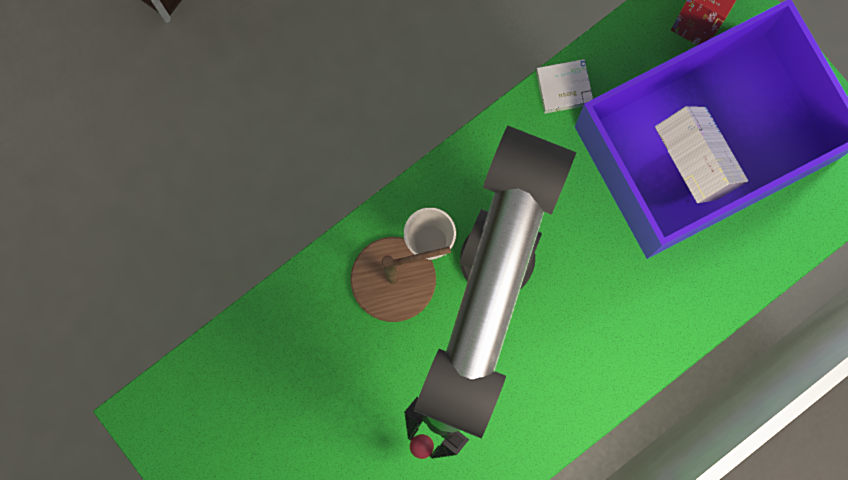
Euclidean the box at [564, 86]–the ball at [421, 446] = 0.7 metres
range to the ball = 2.2 metres
